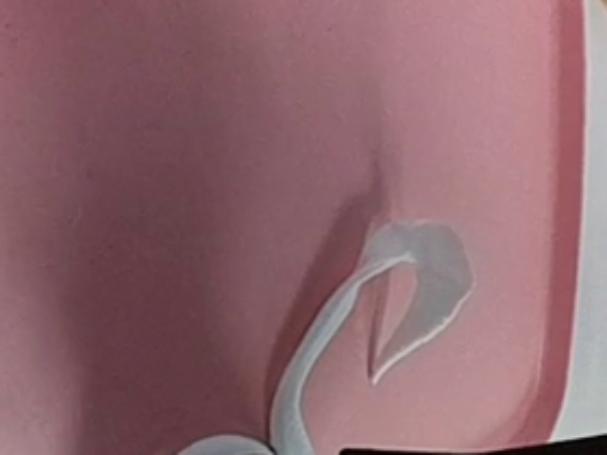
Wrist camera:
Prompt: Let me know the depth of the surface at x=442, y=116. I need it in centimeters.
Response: About 23.4 centimeters.

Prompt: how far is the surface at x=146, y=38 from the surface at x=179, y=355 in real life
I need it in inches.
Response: About 2.8 inches.

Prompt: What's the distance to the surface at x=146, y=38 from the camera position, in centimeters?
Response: About 15.2 centimeters.

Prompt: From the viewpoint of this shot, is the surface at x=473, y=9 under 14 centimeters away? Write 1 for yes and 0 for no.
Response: 0

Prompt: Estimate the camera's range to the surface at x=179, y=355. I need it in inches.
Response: About 6.6 inches.

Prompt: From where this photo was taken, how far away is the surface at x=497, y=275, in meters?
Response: About 0.270 meters.

